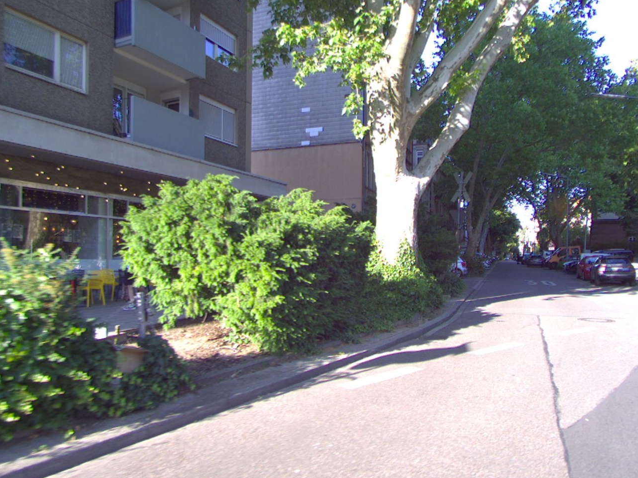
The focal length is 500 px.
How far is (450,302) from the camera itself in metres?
13.9

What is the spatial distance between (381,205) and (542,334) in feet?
15.7

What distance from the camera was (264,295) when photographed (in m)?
6.18

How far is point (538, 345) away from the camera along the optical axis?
8.19 metres

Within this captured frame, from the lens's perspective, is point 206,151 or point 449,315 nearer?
point 449,315

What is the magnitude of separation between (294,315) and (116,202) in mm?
9342

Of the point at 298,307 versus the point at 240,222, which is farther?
the point at 240,222

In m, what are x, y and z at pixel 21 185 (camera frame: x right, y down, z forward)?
(-7.00, -1.23, 11.28)

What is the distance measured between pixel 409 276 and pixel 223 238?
654cm

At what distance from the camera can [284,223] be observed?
7.08 meters

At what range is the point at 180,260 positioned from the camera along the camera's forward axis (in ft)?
21.7

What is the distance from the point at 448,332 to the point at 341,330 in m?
2.59

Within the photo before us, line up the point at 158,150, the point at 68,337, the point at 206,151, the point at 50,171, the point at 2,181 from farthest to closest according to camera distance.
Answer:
the point at 206,151 > the point at 158,150 > the point at 50,171 > the point at 2,181 > the point at 68,337

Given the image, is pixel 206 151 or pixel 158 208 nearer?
pixel 158 208

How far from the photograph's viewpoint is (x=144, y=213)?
22.1ft

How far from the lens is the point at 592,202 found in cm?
4613

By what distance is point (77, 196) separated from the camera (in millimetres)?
12706

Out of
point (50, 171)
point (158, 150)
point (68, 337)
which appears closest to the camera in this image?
point (68, 337)

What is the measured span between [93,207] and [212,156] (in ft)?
17.6

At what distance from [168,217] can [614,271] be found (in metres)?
25.7

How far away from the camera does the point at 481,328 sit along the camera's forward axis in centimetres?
1011

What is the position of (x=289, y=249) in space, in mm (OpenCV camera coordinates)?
(-400, 138, 6536)

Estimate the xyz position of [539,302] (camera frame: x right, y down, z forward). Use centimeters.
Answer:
(655, 184, 1516)
